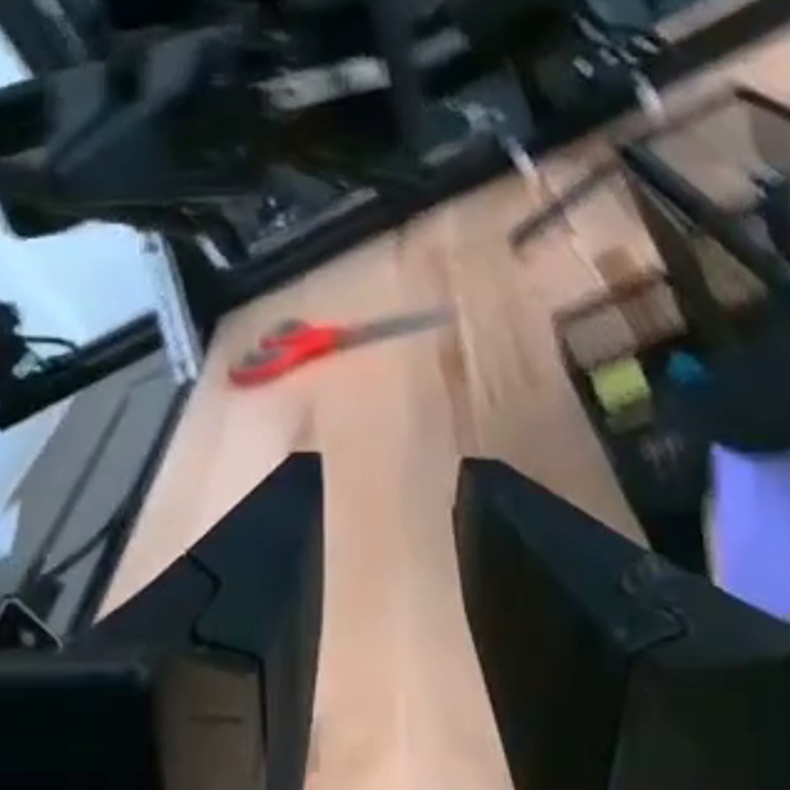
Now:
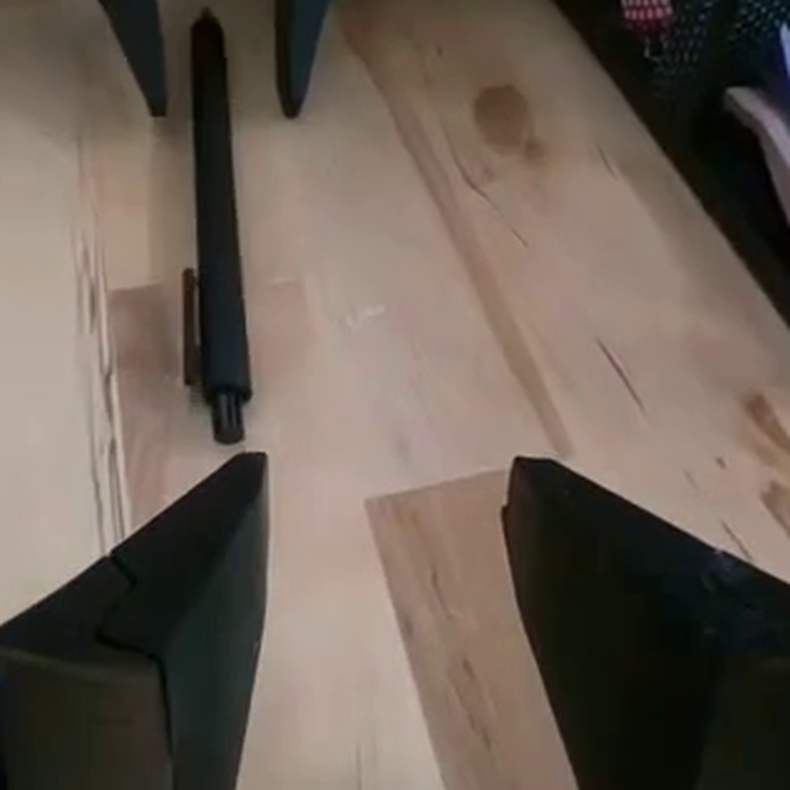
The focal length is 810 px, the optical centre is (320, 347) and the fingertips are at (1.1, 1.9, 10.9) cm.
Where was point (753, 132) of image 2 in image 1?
[702, 529]
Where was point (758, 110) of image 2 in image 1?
[708, 512]
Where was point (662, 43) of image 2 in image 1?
[658, 469]
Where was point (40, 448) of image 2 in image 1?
out of view
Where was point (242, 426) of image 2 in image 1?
out of view
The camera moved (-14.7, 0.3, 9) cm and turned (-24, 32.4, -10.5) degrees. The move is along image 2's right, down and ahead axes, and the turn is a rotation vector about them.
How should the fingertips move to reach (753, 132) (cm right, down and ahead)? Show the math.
Match in image 1: (702, 529)
Lens distortion: small
Corrected for the turn = (702, 529) rotated by (24, -32.4, 10.5) degrees = (208, 196)
Shift in x = 208 - 753 = -545 px
Pixels from centre = 208 - 320 = -112 px
Depth = (focal length * move right - pixels from centre * move ahead) / shift = (810 * (-14.7) - (-112) * 9) / (-545) = (-11907 - (-1008)) / (-545) = -10899 / (-545) = 20.0 cm
Right of the camera = (x - centre x) * depth / focal length = (753 - 320) * 20.0 / 810 = 10.7 cm
Down from the camera = (y - centre y) * depth / focal length = (132 - 347) * 20.0 / 810 = -5.3 cm
From the fingertips = (right, down, depth) - fingertips = (10.7, -5.3, 20.0) - (1.1, 1.9, 10.9) = (9.6, -7.2, 9.1) cm
Between the fingers? no
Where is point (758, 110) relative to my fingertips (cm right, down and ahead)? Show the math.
Match in image 1: (708, 512)
Lens distortion: small
Corrected for the turn = (708, 512) rotated by (24, -32.4, 10.5) degrees = (217, 182)
Shift in x = 217 - 758 = -541 px
Pixels from centre = 217 - 320 = -103 px
Depth = (focal length * move right - pixels from centre * move ahead) / shift = (810 * (-14.7) - (-103) * 9) / (-541) = (-11907 - (-927)) / (-541) = -10980 / (-541) = 20.3 cm
Right of the camera = (x - centre x) * depth / focal length = (758 - 320) * 20.3 / 810 = 11.0 cm
Down from the camera = (y - centre y) * depth / focal length = (110 - 347) * 20.3 / 810 = -5.9 cm
From the fingertips = (right, down, depth) - fingertips = (11.0, -5.9, 20.3) - (1.1, 1.9, 10.9) = (9.9, -7.8, 9.4) cm
Between the fingers? no
